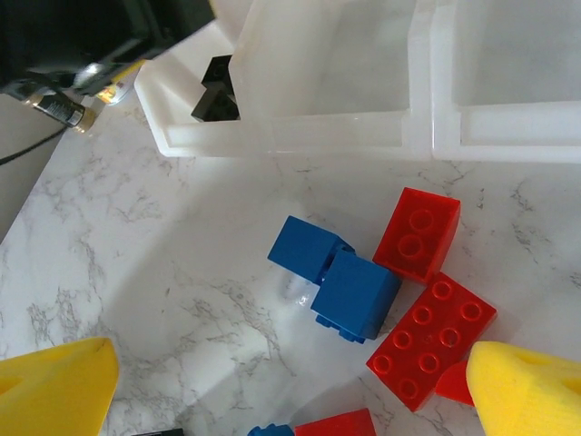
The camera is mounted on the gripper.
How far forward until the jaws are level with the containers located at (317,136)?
0.166 m

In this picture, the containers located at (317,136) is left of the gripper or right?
right

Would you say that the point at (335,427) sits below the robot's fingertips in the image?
yes

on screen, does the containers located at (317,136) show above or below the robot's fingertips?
above

